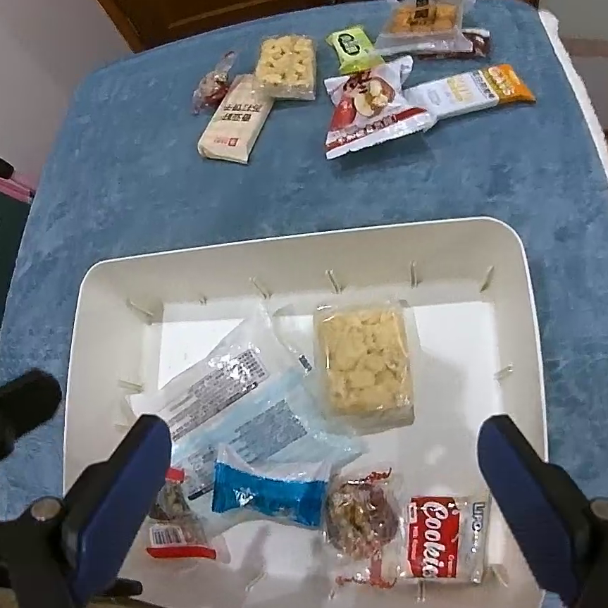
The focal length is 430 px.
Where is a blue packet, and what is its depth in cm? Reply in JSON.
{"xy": [270, 495], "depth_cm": 26.5}
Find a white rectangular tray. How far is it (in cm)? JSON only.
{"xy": [524, 308], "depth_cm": 23.5}
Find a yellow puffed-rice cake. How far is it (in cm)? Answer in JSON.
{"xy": [365, 372], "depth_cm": 28.5}
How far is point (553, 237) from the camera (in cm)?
31.9
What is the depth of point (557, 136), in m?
0.347
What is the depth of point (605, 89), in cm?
88.6
